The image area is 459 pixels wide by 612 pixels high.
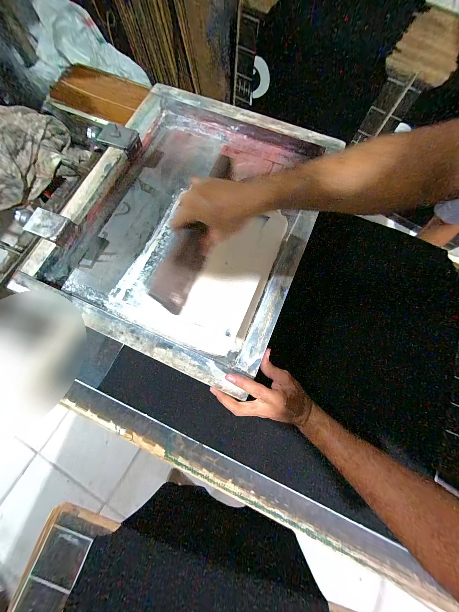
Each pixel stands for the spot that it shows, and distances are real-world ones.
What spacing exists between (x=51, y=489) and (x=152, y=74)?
6.876 ft

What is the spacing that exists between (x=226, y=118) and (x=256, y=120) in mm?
69

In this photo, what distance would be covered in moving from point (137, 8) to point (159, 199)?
110.1 cm

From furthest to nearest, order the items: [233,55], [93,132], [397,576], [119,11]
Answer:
[233,55], [119,11], [93,132], [397,576]

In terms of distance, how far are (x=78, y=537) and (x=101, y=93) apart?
135.6 cm

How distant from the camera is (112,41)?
3.365 ft

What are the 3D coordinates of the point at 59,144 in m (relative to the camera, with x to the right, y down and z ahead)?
(-0.391, -0.370, 0.505)

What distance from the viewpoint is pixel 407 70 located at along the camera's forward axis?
0.85 meters

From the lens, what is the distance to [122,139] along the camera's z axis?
1.552 feet

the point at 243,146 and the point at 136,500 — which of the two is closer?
the point at 243,146

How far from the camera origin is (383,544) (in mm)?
350

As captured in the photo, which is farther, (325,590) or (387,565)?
(325,590)

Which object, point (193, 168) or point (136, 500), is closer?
point (193, 168)

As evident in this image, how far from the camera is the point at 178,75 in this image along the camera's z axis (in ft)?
3.75

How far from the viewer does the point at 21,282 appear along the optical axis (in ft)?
1.30

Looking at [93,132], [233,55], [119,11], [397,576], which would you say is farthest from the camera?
[233,55]

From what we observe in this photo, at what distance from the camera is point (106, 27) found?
0.98 meters

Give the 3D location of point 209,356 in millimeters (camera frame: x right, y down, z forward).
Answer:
(-35, 88, 385)

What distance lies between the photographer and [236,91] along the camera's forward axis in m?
1.19

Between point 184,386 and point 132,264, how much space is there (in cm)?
26.3

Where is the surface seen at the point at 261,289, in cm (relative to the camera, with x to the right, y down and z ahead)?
(6.1, -3.2, 42.3)

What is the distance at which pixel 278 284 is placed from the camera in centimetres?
38.7

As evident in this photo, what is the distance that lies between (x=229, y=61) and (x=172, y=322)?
1434 millimetres
